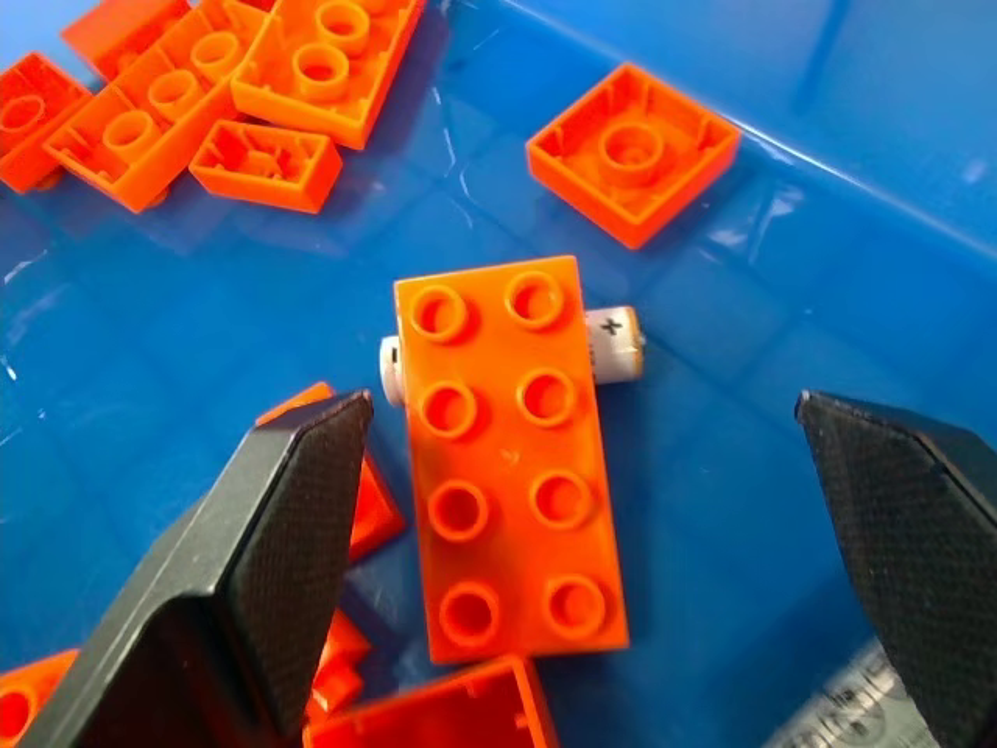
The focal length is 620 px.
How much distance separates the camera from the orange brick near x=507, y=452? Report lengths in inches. 3.8 in
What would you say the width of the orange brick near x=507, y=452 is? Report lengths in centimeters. 3.0 cm
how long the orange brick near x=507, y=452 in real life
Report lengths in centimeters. 6.2 cm
